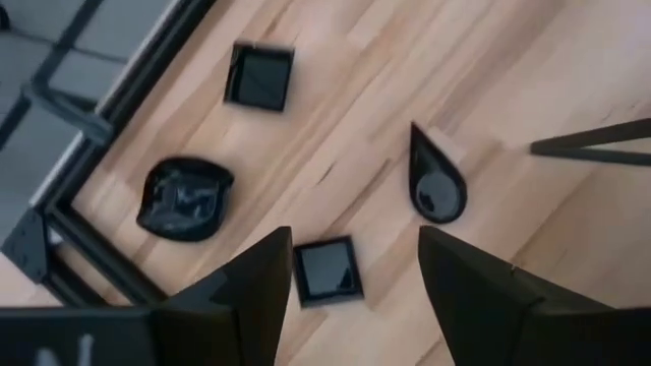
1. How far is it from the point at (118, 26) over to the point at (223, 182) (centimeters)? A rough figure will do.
About 22 cm, straight-line.
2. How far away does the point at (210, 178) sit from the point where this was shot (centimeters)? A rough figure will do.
32 cm from the camera.
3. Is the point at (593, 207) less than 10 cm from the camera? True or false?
False
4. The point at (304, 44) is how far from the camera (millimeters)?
Maybe 325 mm.
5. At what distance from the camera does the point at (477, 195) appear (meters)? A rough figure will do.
Approximately 0.30 m.
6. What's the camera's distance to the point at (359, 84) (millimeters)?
Estimated at 318 mm.
